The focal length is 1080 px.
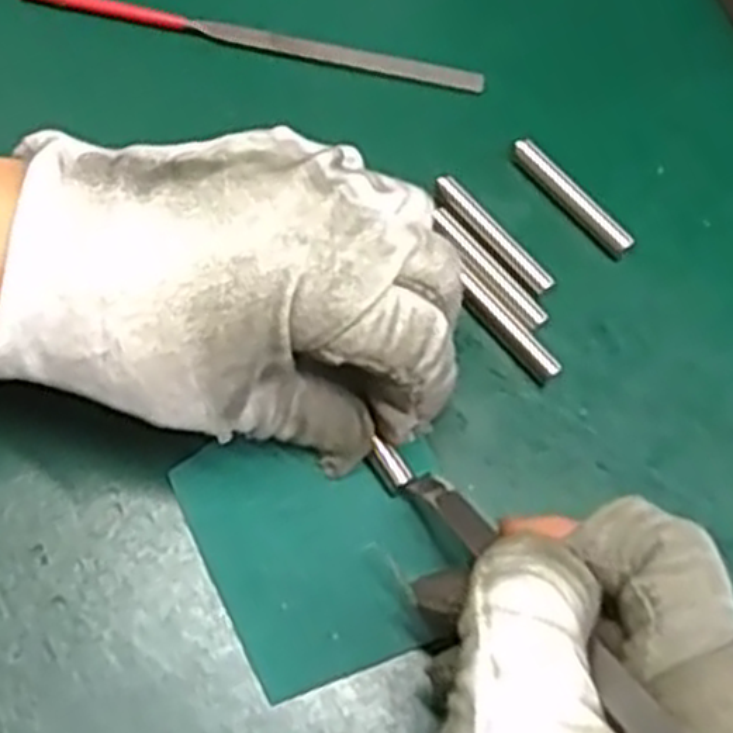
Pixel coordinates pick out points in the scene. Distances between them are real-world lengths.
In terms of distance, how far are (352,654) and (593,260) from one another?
0.14m

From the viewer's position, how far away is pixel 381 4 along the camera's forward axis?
0.47 m

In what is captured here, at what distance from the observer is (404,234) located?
26.6cm

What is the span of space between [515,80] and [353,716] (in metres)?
0.21

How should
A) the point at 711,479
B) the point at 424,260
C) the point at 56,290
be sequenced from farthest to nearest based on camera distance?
the point at 711,479 > the point at 424,260 > the point at 56,290

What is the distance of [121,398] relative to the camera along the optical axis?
0.25 meters

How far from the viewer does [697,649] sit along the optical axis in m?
0.21

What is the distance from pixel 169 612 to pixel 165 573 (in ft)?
0.03

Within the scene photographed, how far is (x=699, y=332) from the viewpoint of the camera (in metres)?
0.32

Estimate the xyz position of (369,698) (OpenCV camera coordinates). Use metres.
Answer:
(0.001, 0.082, 0.274)

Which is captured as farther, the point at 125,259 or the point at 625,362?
the point at 625,362

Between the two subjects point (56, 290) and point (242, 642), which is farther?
point (242, 642)

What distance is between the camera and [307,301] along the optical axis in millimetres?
244

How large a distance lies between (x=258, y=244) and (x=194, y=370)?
33mm

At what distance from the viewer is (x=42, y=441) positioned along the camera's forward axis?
0.974 ft

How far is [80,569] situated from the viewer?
0.933 ft

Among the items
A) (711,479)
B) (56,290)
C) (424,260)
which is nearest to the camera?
(56,290)

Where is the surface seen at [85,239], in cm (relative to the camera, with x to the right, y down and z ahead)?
(-6.3, -2.9, 24.2)

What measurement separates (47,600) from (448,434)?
0.371ft

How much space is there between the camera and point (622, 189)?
33.7 cm

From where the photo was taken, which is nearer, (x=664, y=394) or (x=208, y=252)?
(x=208, y=252)

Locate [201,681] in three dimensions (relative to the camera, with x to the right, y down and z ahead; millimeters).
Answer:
(-41, 78, 275)

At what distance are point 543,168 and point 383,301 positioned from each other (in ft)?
0.35
